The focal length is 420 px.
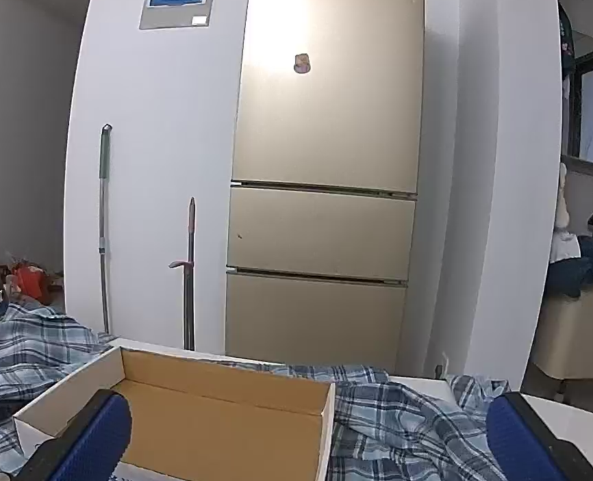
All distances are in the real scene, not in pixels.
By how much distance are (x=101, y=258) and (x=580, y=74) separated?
2.402 m

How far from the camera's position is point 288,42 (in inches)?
43.46

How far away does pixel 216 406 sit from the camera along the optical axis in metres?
0.396

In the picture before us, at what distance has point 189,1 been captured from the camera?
5.215 feet

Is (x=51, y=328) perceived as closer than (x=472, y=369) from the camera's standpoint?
Yes

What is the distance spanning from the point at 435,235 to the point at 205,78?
3.741ft

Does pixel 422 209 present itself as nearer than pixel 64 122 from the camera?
Yes

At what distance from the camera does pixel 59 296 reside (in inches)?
112.46

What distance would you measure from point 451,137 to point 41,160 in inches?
123.56

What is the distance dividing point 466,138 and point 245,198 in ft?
2.833

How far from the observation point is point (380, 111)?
3.636 feet

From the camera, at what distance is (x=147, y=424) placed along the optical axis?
13.64 inches

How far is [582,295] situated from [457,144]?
2.491 ft

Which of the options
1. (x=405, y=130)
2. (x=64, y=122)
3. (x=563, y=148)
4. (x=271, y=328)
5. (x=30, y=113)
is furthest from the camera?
(x=64, y=122)

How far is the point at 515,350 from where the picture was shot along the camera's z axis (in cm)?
123.3

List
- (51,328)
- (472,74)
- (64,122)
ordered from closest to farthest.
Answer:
(51,328)
(472,74)
(64,122)

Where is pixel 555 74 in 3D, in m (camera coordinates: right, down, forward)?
(0.838, -0.560, 1.112)

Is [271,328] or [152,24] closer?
[271,328]

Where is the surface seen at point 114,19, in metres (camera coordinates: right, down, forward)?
(-0.839, -1.033, 1.621)

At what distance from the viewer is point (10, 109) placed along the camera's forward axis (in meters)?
2.584

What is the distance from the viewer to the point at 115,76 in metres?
1.653

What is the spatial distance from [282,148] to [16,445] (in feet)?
3.249

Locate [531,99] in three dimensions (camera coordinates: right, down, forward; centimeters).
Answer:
(73.9, -46.1, 113.5)
